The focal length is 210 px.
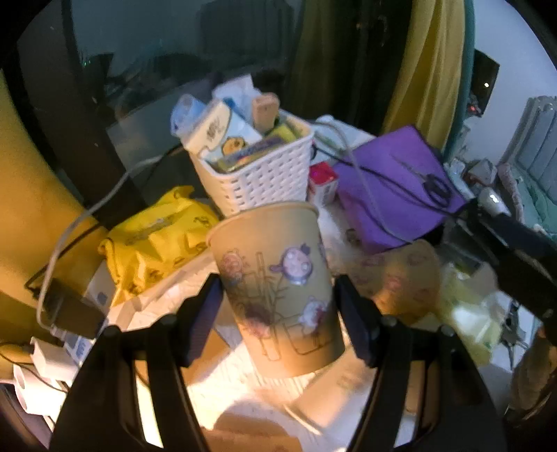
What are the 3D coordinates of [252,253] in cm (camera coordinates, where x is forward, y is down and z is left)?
(9.7, 1.3, 1.1)

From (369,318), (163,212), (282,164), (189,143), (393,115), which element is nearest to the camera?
(369,318)

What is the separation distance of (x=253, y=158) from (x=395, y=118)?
2.537 feet

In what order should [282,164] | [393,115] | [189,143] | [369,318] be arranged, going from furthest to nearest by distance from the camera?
[393,115]
[282,164]
[189,143]
[369,318]

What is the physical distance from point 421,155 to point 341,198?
0.167m

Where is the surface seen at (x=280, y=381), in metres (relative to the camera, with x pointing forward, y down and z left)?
(0.161, 0.146, -0.002)

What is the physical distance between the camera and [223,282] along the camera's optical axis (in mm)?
109

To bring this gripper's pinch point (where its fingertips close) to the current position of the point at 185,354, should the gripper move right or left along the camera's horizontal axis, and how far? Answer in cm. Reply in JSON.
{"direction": "left", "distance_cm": 3.4}

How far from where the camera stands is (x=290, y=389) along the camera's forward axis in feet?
0.509

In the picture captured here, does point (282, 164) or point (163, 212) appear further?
point (163, 212)

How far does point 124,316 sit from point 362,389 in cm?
24.2

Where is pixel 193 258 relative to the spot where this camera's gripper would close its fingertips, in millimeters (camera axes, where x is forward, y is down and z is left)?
(70, -2, 84)

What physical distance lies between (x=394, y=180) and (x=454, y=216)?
0.352 ft

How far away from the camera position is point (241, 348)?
0.181 metres

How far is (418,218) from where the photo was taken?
0.223 meters

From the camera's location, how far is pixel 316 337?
0.089 meters

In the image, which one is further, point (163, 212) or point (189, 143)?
point (163, 212)

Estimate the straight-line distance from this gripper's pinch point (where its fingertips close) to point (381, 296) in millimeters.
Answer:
89

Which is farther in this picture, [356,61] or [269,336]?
[356,61]

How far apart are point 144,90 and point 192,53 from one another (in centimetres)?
9.4

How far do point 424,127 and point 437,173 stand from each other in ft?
1.913

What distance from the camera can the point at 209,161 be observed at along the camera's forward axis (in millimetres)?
160

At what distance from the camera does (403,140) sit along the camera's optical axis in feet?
0.908

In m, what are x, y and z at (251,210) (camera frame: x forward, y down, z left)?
(0.100, -0.007, 0.012)

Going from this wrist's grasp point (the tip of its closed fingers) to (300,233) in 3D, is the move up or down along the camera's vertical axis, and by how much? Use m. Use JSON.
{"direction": "up", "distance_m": 0.031}

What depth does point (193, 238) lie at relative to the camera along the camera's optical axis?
0.624 ft

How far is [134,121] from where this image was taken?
8.81 inches
